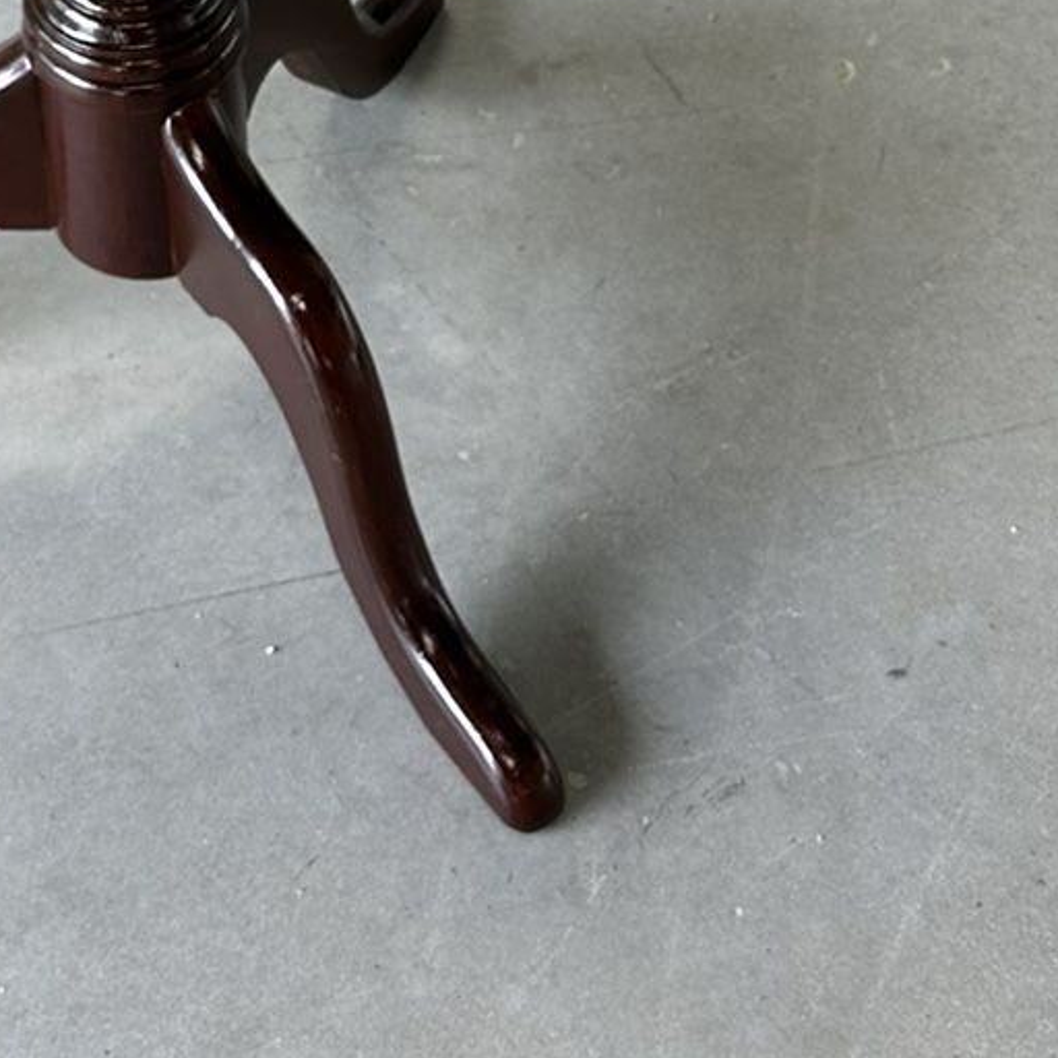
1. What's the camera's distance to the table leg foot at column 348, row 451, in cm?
152.9 centimetres
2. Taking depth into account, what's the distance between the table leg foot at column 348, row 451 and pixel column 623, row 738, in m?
0.142 metres
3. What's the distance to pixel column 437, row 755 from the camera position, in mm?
1562 millimetres
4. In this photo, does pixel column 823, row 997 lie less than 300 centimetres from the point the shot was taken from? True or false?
True
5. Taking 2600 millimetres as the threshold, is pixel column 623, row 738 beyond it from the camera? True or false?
False
